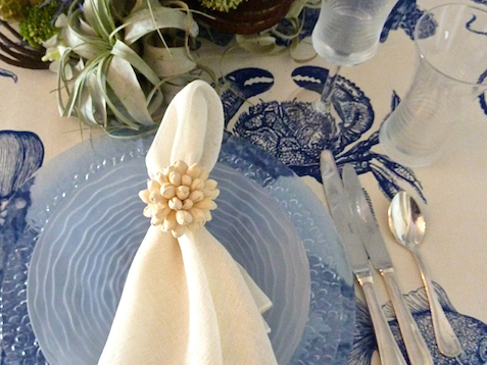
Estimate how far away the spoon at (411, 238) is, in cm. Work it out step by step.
Edges: (395, 194), (460, 354)
True size parallel to the image plane ~ 15.2 cm
Size in the image = sqrt((460 - 395)**2 + (354 - 194)**2) = 173 px
Focal length ~ 590 px
Distance from the camera = focal length * true size / size in the image = 590 * 15.2 / 173 = 51.8 cm
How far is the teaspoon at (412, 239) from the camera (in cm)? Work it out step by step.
Edges: (396, 193), (452, 358)
True size parallel to the image plane ~ 15.3 cm
Size in the image = sqrt((452 - 396)**2 + (358 - 193)**2) = 174 px
Distance from the camera = focal length * true size / size in the image = 590 * 15.3 / 174 = 51.9 cm
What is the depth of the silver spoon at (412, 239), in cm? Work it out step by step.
Edges: (396, 193), (452, 358)
True size parallel to the image plane ~ 15.3 cm
Size in the image = sqrt((452 - 396)**2 + (358 - 193)**2) = 174 px
Distance from the camera = focal length * true size / size in the image = 590 * 15.3 / 174 = 51.9 cm
